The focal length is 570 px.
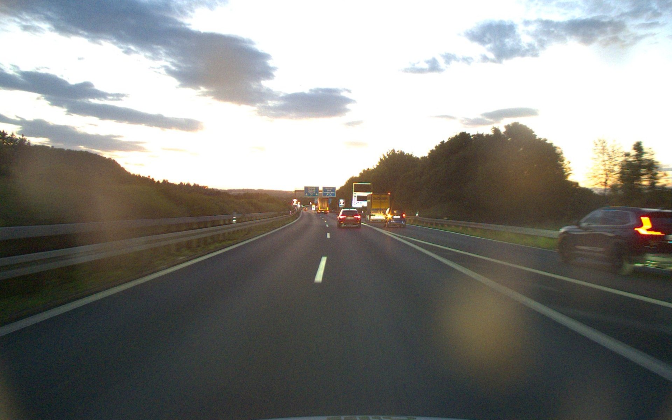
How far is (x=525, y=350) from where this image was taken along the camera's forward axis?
6.21m

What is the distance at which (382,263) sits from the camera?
52.7ft

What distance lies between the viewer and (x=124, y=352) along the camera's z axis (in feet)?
19.6

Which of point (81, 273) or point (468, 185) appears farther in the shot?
point (468, 185)

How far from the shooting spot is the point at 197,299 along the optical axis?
31.3ft

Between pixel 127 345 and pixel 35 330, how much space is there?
1.66 metres

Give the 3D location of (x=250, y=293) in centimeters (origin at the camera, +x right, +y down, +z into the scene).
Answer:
(-167, 152, 1032)

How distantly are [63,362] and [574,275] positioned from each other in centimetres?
1097

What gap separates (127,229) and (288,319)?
7.93 meters

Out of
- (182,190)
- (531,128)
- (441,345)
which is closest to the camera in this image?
(441,345)

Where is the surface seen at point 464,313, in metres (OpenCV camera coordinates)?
(1.82, 1.49, 8.31)

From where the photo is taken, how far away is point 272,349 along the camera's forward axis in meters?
6.20

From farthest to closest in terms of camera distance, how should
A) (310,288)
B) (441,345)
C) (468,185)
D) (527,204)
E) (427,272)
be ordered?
(468,185), (527,204), (427,272), (310,288), (441,345)

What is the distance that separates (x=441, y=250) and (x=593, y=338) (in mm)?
14107

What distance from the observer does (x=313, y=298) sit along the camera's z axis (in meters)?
9.76

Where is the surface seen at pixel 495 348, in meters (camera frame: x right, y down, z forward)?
(1.71, 1.50, 6.26)

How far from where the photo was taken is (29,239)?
31.3 ft

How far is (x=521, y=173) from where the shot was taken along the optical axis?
78.5 metres

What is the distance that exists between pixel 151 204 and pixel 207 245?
7.15 m

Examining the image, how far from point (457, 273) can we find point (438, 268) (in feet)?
3.68

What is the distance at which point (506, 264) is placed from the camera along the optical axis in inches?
625

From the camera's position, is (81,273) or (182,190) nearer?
(81,273)

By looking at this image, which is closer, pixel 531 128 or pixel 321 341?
pixel 321 341
